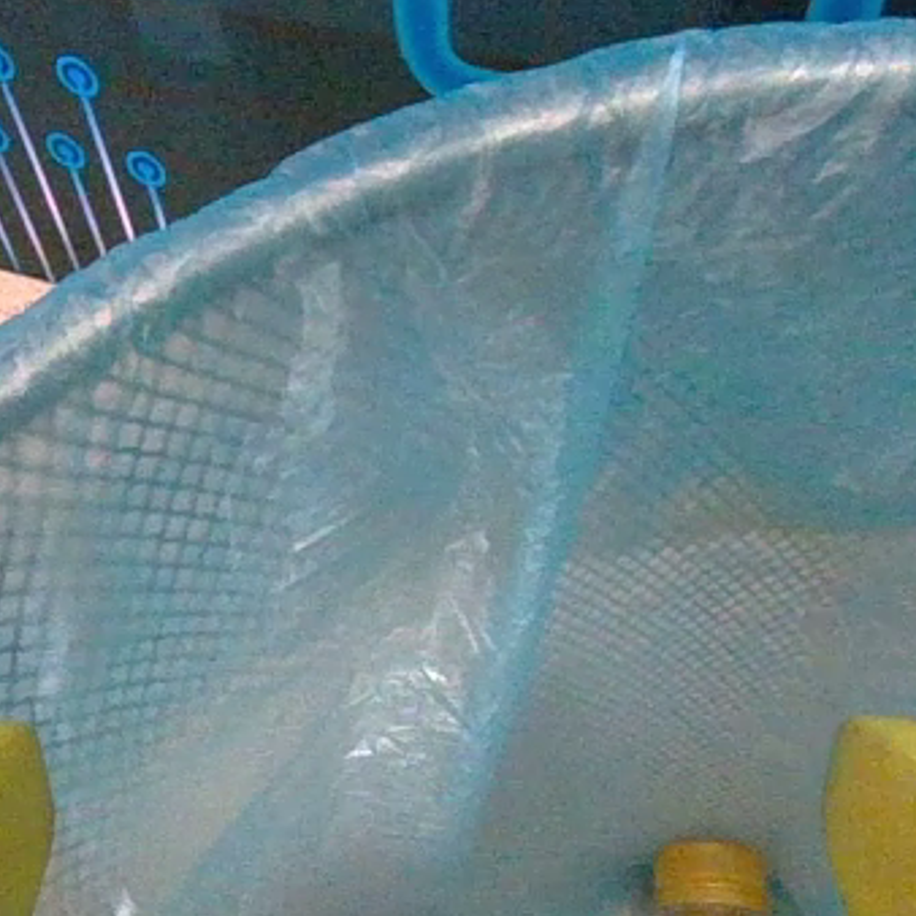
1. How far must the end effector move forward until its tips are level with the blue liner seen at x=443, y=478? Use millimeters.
48 mm
